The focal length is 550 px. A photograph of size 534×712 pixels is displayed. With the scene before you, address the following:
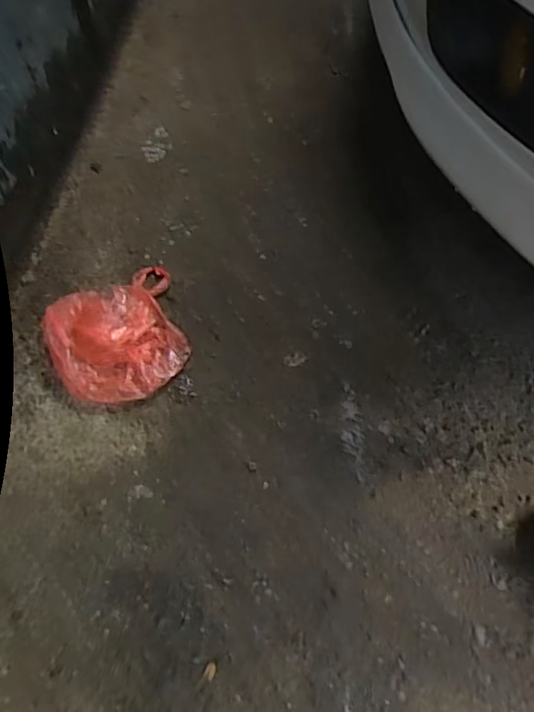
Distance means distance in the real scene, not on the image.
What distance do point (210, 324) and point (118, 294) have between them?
11.3 cm

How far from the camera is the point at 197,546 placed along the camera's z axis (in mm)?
508

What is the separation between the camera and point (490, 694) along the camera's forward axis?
456 mm

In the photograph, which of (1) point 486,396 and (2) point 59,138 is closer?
(1) point 486,396

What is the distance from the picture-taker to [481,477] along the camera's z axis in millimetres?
568

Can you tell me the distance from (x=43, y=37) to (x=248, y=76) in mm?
423

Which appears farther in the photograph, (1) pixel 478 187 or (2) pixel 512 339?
(2) pixel 512 339

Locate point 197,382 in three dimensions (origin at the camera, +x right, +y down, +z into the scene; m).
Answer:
(-0.078, 0.030, 0.609)

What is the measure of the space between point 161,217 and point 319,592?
513 millimetres

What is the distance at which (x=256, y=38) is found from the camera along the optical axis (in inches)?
42.12

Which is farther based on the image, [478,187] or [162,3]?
[162,3]

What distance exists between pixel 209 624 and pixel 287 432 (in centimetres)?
19.9

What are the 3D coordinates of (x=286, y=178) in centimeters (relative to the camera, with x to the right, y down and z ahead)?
(2.9, -26.0, 80.2)

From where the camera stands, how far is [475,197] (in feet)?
1.95

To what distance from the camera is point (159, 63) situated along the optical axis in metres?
0.97

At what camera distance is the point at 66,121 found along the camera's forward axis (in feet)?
2.37

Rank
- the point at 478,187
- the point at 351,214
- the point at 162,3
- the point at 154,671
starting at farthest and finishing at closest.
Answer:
the point at 162,3 → the point at 351,214 → the point at 478,187 → the point at 154,671

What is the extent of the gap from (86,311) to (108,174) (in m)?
0.27

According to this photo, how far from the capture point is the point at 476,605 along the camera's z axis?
49.7 cm

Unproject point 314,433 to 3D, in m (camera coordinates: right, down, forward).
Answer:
(0.051, 0.082, 0.583)

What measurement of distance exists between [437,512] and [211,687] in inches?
10.24

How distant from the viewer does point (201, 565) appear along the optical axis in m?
0.50

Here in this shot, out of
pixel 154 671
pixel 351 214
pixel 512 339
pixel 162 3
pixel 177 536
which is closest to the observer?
pixel 154 671
